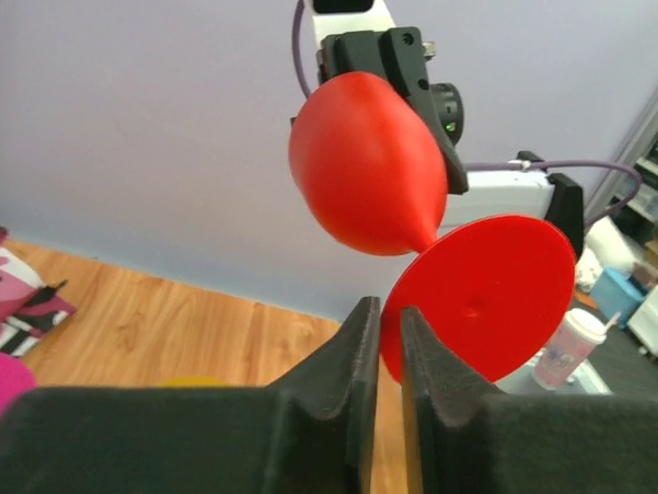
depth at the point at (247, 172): 82.3 cm
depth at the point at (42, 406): 3.6 cm
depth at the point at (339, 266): 92.7 cm
